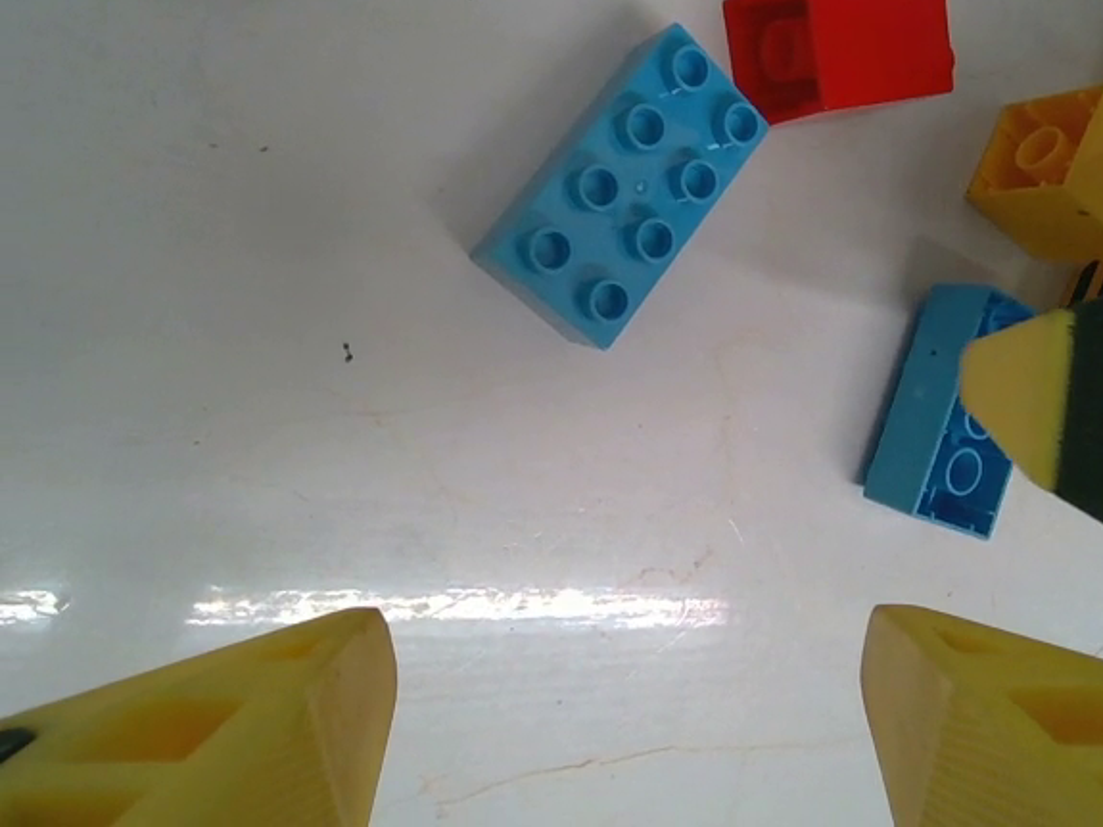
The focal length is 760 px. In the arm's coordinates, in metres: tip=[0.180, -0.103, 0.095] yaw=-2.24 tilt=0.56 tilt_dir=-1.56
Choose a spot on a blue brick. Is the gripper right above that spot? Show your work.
Blue brick: pixel (618, 185)
Going straight down, the gripper lands at: (463, 487)
Gap right in the picture ≈ 0.028 m
Gap up in the picture ≈ 0.065 m
Picture right, in the arm's axes = (cos(yaw), sin(yaw)) = (cos(-2.24), sin(-2.24)) = (-0.620, -0.784)
Picture up, in the arm's axes = (-sin(yaw), cos(yaw)) = (0.784, -0.620)
Move = gap right × picture right + gap up × picture up = 0.028 × (-0.620, -0.784) + 0.065 × (0.784, -0.620) = (0.034, -0.062) m
Goal = tip + move = (0.180, -0.103) + (0.034, -0.062) = (0.214, -0.165) m
Length of the move = √(0.034² + (-0.062)²) = 0.071 m
Lined up (within 0.02 m)? 0.071 ≥ 0.02, so no
